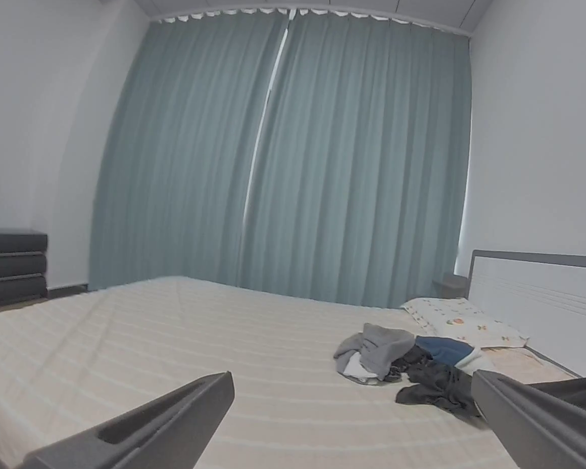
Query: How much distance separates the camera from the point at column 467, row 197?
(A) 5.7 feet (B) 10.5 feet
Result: A
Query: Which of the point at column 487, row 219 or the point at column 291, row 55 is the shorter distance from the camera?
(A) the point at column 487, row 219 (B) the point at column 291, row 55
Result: A
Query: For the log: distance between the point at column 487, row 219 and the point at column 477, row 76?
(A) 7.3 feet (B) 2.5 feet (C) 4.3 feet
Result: C
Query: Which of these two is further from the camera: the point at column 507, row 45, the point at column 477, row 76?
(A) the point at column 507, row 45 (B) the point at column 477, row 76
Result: B
